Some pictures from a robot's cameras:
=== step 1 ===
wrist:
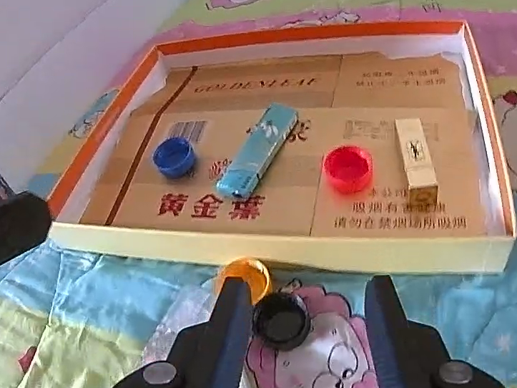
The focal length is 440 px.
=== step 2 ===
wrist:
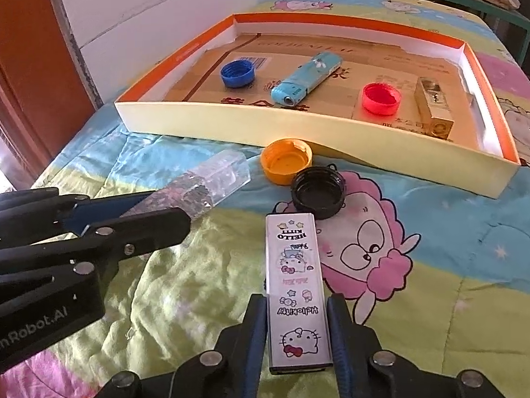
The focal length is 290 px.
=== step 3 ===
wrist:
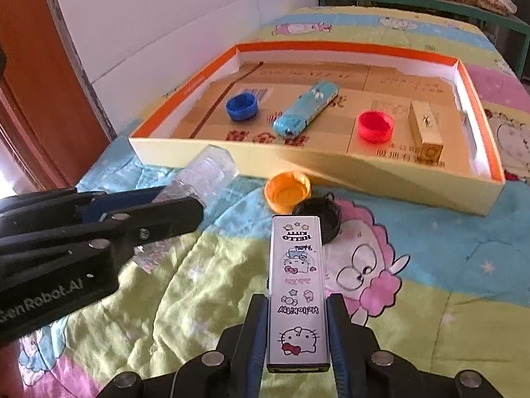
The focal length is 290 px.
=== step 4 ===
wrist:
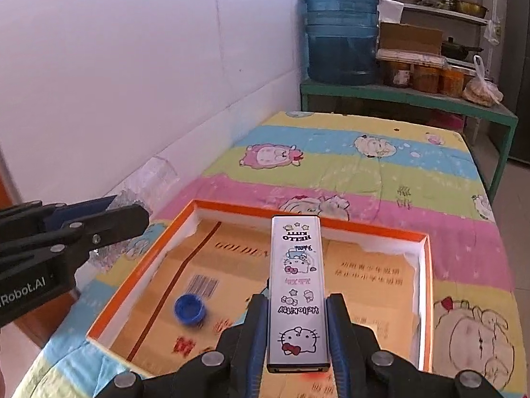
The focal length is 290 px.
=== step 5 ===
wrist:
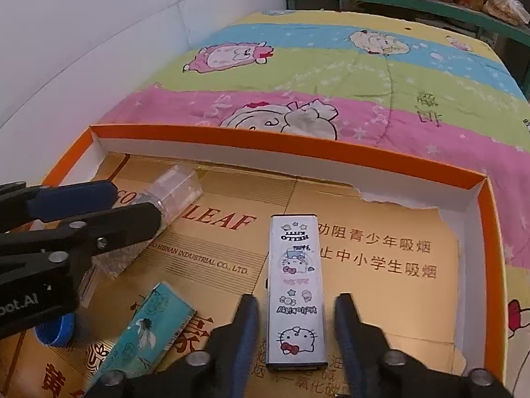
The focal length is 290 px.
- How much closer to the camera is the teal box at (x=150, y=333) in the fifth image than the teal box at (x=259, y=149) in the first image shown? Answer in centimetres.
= 18.4
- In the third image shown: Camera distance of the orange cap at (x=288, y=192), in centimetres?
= 19.9
